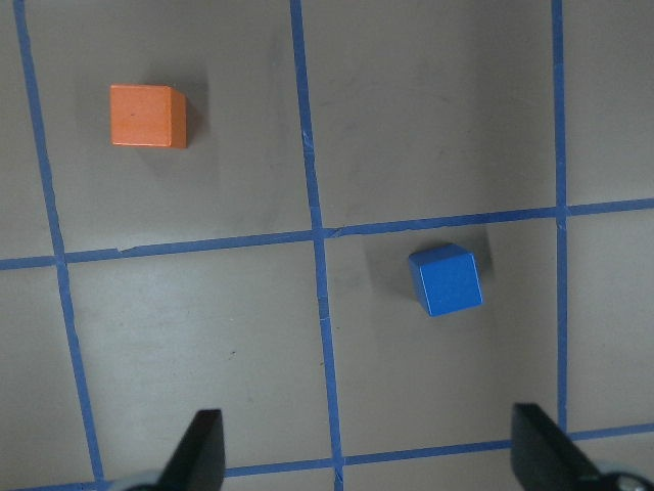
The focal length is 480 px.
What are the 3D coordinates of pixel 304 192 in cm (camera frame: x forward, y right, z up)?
(44.7, -2.4, 5.0)

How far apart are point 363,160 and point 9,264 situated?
347 millimetres

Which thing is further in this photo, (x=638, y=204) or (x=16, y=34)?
(x=638, y=204)

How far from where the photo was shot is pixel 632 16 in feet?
1.422

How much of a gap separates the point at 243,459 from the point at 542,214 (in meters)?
0.386

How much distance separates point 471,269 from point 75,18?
1.348 ft

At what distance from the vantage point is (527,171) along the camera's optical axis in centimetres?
45.2

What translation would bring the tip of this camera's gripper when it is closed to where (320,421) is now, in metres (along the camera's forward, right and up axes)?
(0.324, -0.021, -0.122)

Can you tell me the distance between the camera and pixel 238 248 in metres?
0.453

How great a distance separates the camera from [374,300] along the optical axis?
466 millimetres

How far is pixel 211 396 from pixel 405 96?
1.133ft

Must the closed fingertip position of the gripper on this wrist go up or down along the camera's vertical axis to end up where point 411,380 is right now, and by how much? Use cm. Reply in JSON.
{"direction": "down", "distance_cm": 7.8}

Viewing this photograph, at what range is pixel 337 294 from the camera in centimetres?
46.4

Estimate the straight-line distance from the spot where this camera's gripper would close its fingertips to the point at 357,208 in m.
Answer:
0.306

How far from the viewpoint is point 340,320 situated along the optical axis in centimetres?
46.8

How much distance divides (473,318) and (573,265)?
0.111 metres

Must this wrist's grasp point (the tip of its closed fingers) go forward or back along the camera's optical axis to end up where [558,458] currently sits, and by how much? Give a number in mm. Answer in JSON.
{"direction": "back", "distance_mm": 46}

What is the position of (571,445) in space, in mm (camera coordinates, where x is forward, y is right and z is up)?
(118, 61, -50)

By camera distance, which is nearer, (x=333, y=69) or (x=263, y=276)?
(x=333, y=69)

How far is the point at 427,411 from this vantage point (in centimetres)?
48.7

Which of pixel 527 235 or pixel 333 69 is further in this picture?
pixel 527 235

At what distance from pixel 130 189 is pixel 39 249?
104 mm

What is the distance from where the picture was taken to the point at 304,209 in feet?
1.476

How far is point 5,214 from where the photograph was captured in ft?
1.442

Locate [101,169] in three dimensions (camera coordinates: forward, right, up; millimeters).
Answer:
(437, -209, 70)
